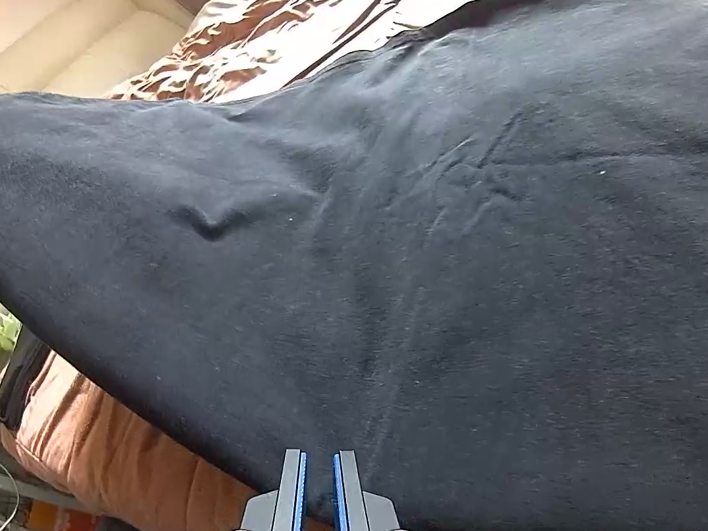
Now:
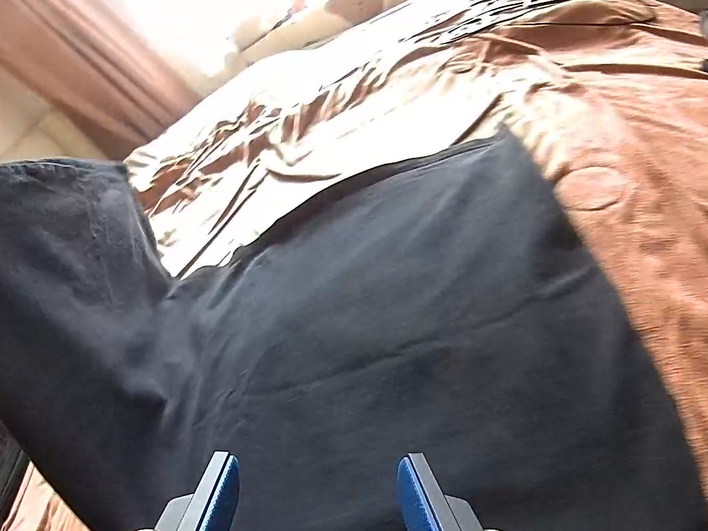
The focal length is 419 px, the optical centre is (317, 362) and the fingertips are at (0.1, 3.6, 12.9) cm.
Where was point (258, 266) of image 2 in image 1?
[443, 47]
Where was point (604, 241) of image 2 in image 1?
out of view
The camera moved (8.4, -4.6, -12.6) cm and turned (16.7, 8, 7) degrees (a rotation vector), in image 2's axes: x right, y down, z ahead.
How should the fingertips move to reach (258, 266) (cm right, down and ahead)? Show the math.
Same point in image 1: (443, 47)
Lens distortion: too large to triangulate
Depth by eye ≈ 36.4 cm
Right of the camera ≈ -5.3 cm
Down from the camera ≈ -8.5 cm
Offset = (right, down, depth) - fingertips = (-5.3, -8.5, 36.4) - (0.1, 3.6, 12.9) = (-5.4, -12.1, 23.5) cm
Is that point where the fingertips would close? no
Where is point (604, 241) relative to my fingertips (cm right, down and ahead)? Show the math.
Same point in image 1: out of view, so can't triangulate
Depth by eye ≈ 18.1 cm
Right of the camera ≈ 15.6 cm
Down from the camera ≈ -6.6 cm
Offset = (right, down, depth) - fingertips = (15.6, -6.6, 18.1) - (0.1, 3.6, 12.9) = (15.5, -10.2, 5.2) cm
Is that point where the fingertips would close? no
